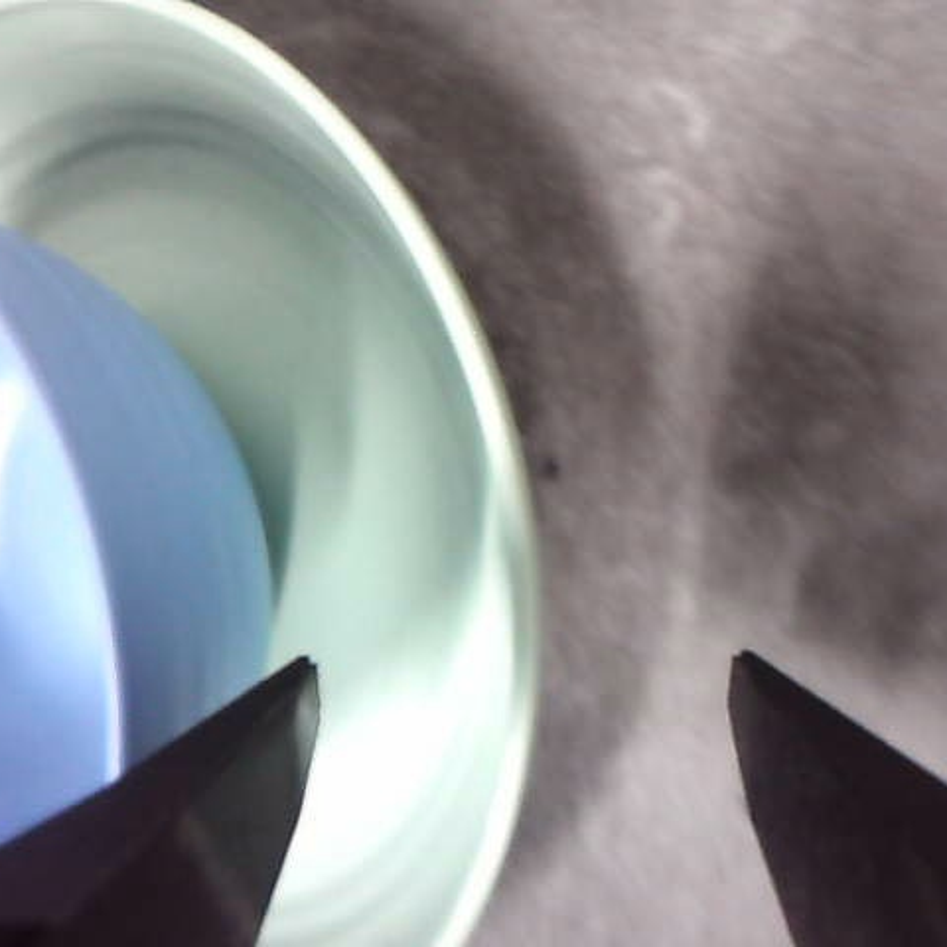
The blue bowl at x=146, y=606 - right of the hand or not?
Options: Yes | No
No
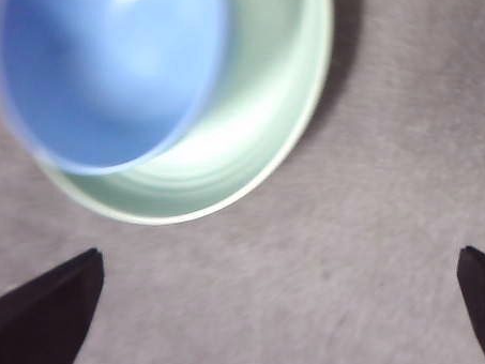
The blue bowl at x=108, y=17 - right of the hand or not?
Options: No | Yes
No
